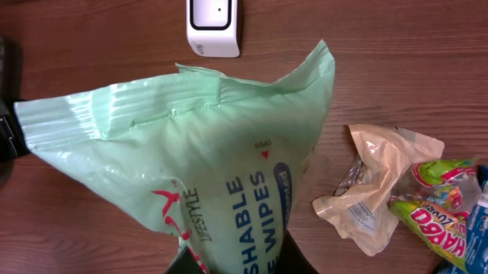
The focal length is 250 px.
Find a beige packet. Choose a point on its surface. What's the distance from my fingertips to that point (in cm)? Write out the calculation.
Where the fingertips would meet: at (241, 226), depth ≈ 9.5 cm
Beige packet: at (392, 148), depth ≈ 34.1 cm
Ahead = object depth − fingertip depth = 34.1 − 9.5 = 24.6 cm
Right of the fingertips ≈ 20.9 cm
Down from the fingertips ≈ -1.8 cm
Distance = √(ahead² + right² + down²) = √(24.6² + 20.9² + (-1.8)²) = 32.3 cm
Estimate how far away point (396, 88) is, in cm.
40.5
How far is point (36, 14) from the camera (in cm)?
58.7
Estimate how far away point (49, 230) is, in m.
0.52
